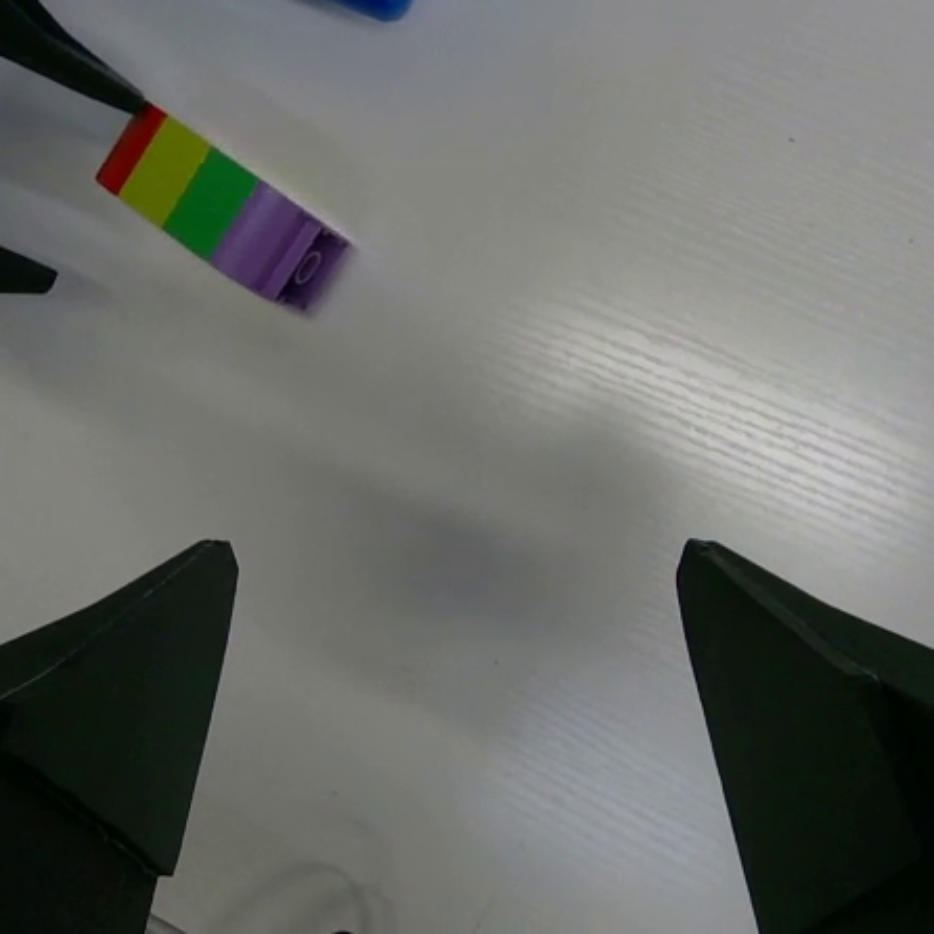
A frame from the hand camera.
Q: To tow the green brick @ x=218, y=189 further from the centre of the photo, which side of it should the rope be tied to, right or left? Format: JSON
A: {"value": "left"}
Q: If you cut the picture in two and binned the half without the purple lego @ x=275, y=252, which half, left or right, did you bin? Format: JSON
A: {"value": "right"}
